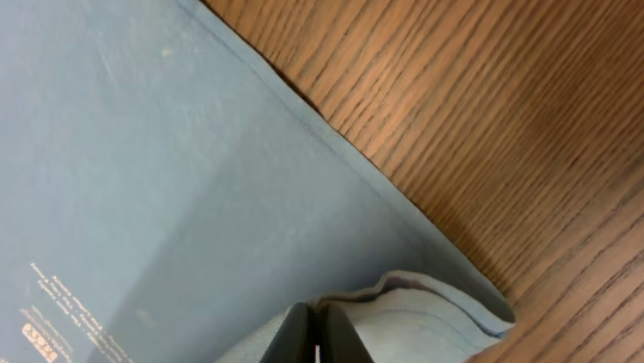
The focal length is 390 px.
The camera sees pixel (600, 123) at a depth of 0.170 meters.
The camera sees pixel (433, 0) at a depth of 0.182 meters.
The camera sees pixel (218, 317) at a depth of 0.262 meters.
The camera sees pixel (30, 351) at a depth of 0.342 meters.
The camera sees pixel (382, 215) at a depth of 0.210 meters.
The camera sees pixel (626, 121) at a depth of 0.167 meters.
